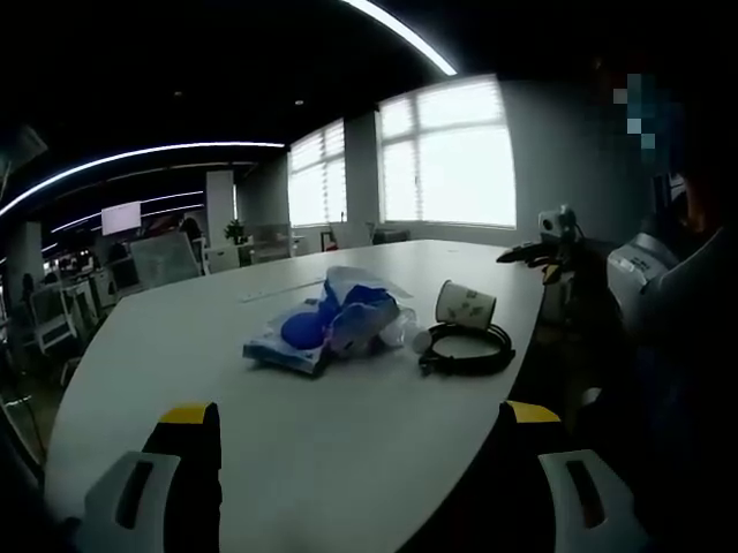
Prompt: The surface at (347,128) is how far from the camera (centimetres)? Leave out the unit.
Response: 322.4

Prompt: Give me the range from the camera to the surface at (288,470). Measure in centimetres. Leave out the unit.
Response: 14.8

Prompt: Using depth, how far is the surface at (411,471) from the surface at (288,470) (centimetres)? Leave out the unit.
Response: 9.5

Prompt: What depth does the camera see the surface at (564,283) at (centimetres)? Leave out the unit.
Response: 155.1

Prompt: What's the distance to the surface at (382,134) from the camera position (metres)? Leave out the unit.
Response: 2.880

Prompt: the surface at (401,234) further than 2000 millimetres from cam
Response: yes

